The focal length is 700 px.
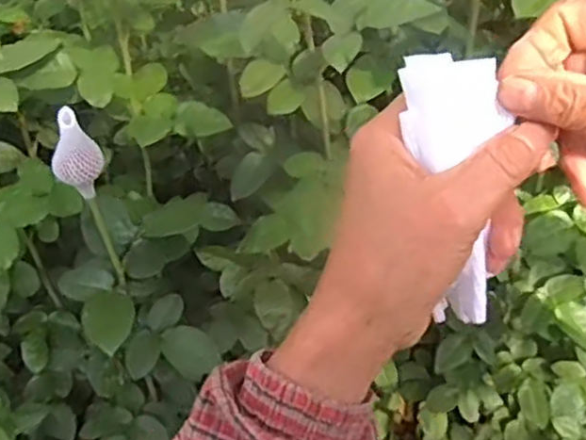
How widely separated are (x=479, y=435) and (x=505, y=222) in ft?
2.563

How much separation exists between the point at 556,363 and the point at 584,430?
5.39 inches

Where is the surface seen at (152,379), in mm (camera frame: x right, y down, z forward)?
(-164, 180, 819)

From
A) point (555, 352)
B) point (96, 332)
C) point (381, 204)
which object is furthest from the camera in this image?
point (555, 352)

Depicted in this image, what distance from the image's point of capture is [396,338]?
1.013 ft

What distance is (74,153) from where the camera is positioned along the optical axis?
19.56 inches

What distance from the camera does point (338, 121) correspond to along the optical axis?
1.825 feet

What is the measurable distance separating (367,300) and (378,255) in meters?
0.019

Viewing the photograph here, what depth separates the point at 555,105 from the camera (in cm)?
30.7

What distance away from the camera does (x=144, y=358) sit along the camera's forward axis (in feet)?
2.229

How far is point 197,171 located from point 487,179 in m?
0.638

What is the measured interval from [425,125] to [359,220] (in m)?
0.052

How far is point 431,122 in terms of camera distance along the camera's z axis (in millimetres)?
316

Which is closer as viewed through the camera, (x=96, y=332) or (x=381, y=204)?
(x=381, y=204)

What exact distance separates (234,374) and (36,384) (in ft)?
1.786

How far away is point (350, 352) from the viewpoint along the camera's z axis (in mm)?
308

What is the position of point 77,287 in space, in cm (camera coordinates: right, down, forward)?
(-19.1, 5.8, 61.4)

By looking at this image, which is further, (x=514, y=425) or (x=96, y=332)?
(x=514, y=425)

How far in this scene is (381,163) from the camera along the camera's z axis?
0.319 m

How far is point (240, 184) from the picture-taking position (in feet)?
2.328

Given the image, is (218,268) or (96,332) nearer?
(96,332)

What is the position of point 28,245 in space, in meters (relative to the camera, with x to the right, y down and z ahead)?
(-0.261, 0.024, 0.678)

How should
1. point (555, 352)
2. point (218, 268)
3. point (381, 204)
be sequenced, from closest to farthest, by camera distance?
point (381, 204) → point (218, 268) → point (555, 352)
